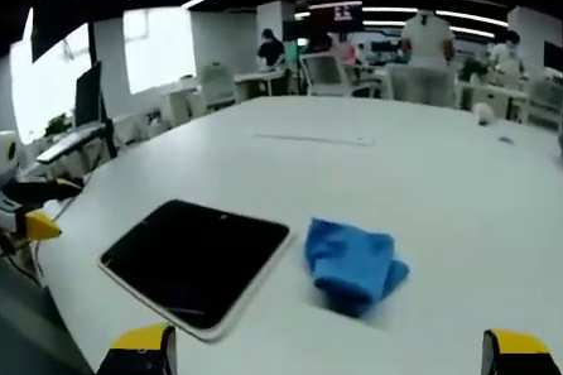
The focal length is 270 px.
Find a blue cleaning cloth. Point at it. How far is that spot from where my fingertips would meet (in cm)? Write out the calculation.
Where the fingertips would meet: at (339, 322), depth ~ 12.8 cm
Blue cleaning cloth: at (354, 264), depth ~ 23.5 cm
Ahead = object depth - fingertip depth = 23.5 - 12.8 = 10.7 cm
Right of the fingertips ~ 2.1 cm
Down from the fingertips ~ -1.0 cm
Distance = sqrt(ahead**2 + right**2 + down**2) = sqrt(10.7**2 + 2.1**2 + (-1.0)**2) = 10.9 cm
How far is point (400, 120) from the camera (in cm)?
75.9
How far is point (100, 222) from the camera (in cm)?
35.3
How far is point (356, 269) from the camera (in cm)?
22.6
